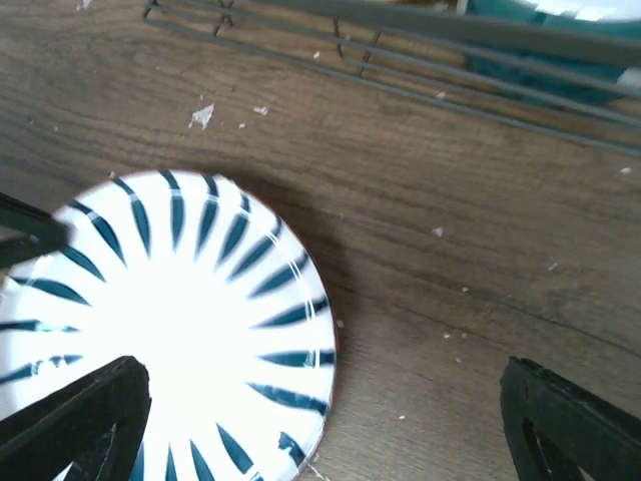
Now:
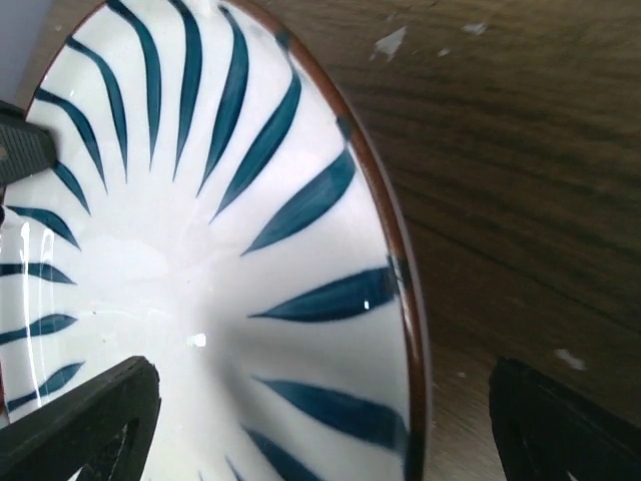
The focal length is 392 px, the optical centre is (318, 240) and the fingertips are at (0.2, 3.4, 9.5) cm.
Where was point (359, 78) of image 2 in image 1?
[181, 140]
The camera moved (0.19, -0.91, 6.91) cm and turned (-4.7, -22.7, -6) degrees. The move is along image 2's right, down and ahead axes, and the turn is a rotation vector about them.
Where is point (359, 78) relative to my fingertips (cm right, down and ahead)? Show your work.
In image 1: (181, 140)
Lens distortion: small
With the camera's turn undone = (181, 140) rotated by (4.7, 22.7, 6) degrees = (352, 105)
Disparity in y = 105 − 78 = 27 px
Pixels from centre = 105 − 240 = -135 px
Depth = (focal length × move down − pixels from centre × move ahead) / disparity = (392 × (-0.91) − (-135) × 6.91) / 27 = (-356.72 − (-932.85)) / 27 = 576.13 / 27 = 21.3 cm
Right of the camera = (x − centre x) × depth / focal length = (359 − 318) × 21.3 / 392 = 2.2 cm
Down from the camera = (y − centre y) × depth / focal length = (78 − 240) × 21.3 / 392 = -8.8 cm
From the fingertips = (right, down, depth) − fingertips = (2.2, -8.8, 21.3) − (0.2, 3.4, 9.5) = (2.0, -12.2, 11.8) cm
Is that point where the fingertips would close? no
